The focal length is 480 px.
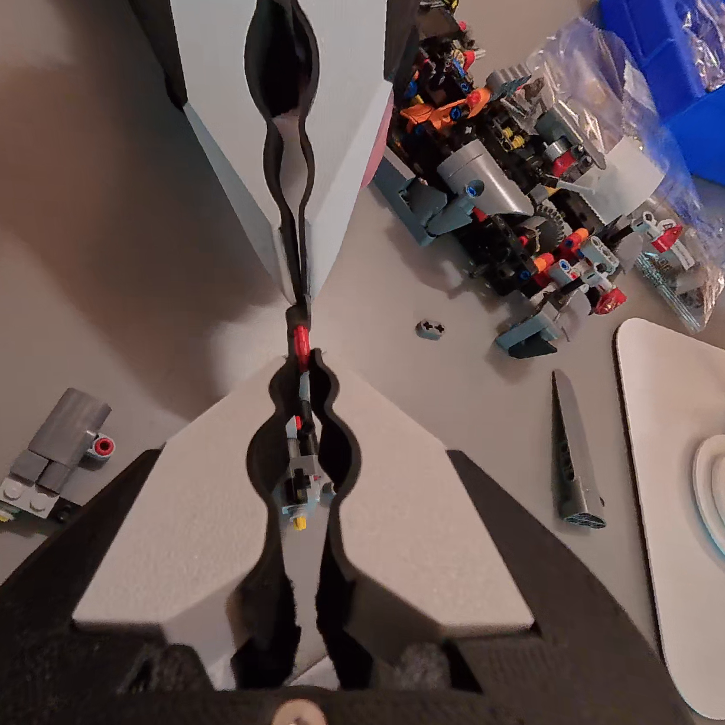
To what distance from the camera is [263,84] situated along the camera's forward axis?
15.8 cm

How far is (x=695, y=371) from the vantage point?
35.1cm

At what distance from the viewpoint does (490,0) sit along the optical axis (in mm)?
416

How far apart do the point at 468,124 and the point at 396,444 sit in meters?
0.233

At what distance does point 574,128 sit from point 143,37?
23.7cm

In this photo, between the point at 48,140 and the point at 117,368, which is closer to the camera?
the point at 117,368

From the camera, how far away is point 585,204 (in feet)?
1.218

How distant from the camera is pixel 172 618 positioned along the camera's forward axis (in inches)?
2.28

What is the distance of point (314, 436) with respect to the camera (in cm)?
18.4

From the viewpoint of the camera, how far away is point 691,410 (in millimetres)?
332

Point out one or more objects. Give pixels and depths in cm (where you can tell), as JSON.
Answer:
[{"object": "table", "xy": [44, 215], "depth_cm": 18.1}, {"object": "thin black rod assembly", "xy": [299, 473]}]

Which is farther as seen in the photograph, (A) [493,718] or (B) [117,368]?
(B) [117,368]

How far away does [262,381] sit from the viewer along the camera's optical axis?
11.3cm

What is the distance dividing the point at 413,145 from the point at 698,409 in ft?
0.810

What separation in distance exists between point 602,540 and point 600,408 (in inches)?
3.03

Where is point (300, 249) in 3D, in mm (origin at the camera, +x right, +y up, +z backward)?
(-21, 34, -149)

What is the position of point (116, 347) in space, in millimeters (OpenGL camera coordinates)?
(-97, 5, -175)
